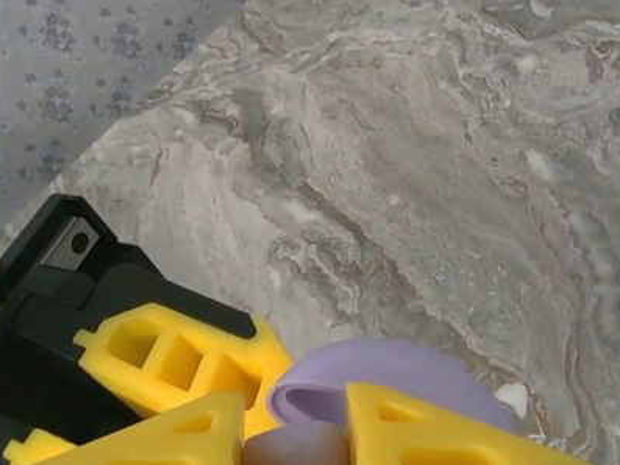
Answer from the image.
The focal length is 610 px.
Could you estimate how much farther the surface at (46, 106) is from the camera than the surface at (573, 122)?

roughly 22.4 centimeters

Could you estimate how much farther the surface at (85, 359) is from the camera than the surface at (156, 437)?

roughly 5.6 centimeters

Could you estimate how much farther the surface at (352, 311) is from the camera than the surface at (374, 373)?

roughly 35.0 centimeters

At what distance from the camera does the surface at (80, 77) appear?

roughly 71.5 centimeters

